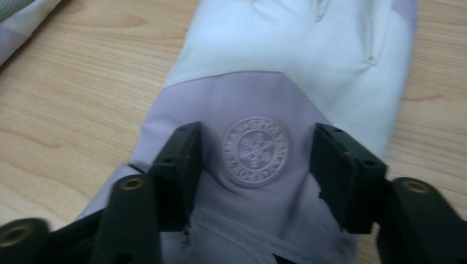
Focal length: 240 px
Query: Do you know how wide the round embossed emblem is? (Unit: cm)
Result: 2.7 centimeters
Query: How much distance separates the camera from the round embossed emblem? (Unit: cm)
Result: 9.9 centimeters
